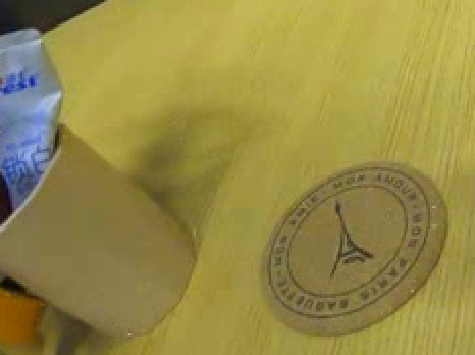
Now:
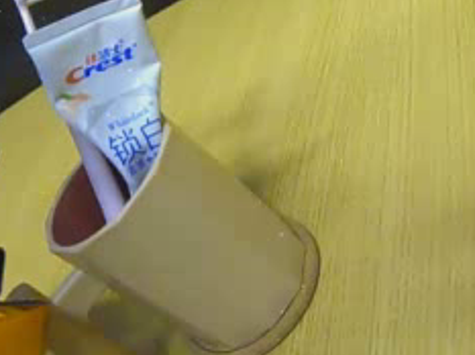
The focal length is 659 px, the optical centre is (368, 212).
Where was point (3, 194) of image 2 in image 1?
hidden
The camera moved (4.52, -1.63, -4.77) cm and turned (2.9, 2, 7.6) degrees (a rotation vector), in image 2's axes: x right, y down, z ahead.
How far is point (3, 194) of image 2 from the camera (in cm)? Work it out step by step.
Same point in image 1: hidden, so can't triangulate
Estimated depth ≈ 62.1 cm
